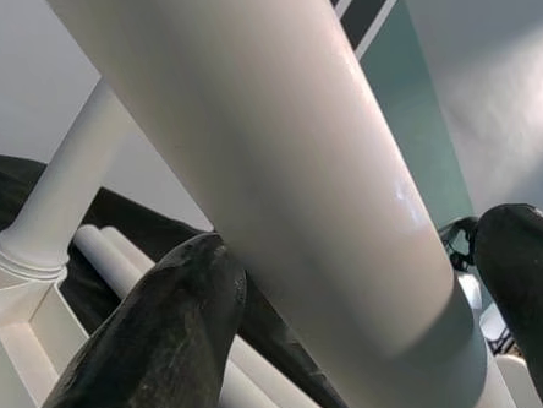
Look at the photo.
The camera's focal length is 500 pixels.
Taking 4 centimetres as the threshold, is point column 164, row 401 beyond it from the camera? Yes
